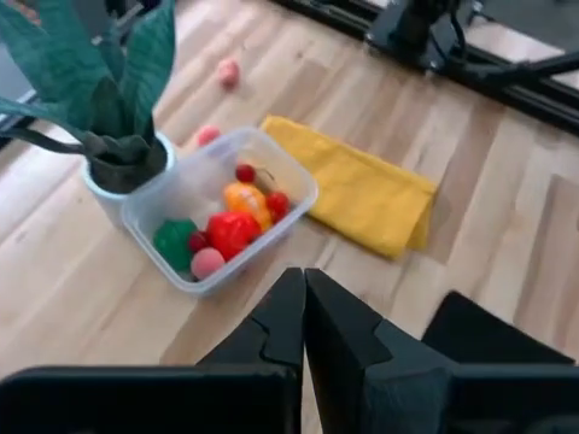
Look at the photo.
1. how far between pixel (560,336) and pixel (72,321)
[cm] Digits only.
53
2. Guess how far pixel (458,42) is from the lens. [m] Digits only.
0.60
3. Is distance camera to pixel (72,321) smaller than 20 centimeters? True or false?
False
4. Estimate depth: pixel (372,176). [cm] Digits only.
51
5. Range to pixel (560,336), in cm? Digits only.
45
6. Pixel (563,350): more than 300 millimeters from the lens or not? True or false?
True
